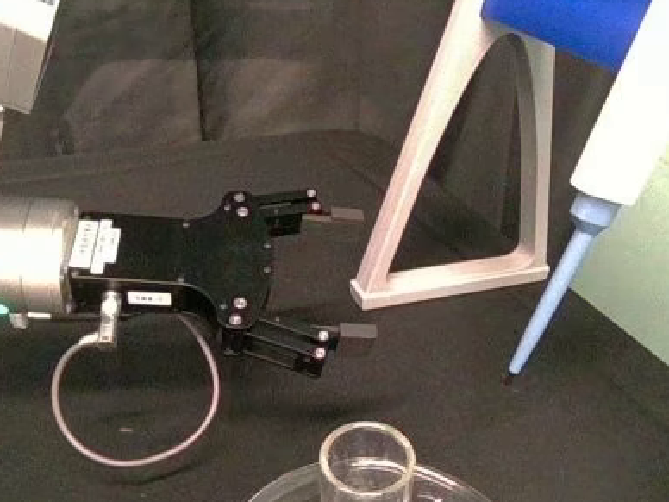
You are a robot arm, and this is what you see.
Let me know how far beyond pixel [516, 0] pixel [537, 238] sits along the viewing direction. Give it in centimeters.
15 cm

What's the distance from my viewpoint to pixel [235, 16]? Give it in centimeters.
72 cm

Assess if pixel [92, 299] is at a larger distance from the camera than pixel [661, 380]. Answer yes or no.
No

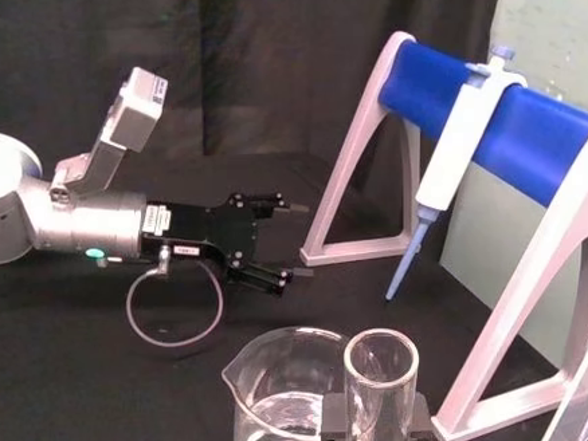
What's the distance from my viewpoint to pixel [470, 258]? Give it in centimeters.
105 cm

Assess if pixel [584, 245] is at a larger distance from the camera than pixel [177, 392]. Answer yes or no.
No

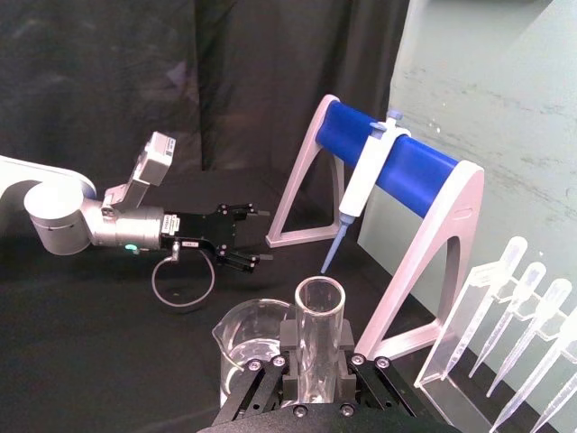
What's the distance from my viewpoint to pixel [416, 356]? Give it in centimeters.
48 cm

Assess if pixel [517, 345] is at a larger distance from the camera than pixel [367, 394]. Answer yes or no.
Yes

